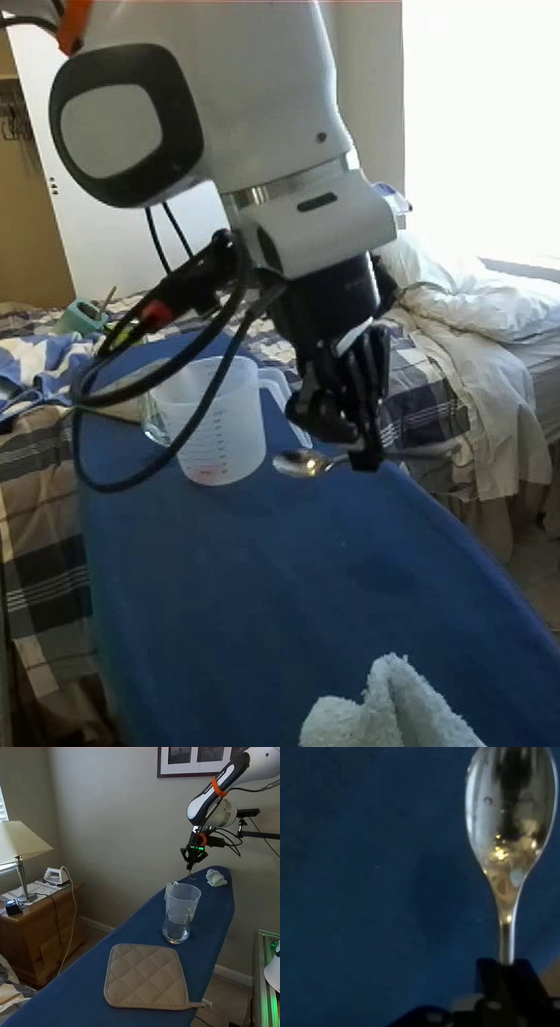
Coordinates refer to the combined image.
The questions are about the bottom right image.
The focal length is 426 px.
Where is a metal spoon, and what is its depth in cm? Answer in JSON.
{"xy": [512, 798], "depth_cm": 15.9}
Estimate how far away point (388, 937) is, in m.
0.277
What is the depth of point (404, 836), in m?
0.250
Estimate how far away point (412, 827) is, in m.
0.248
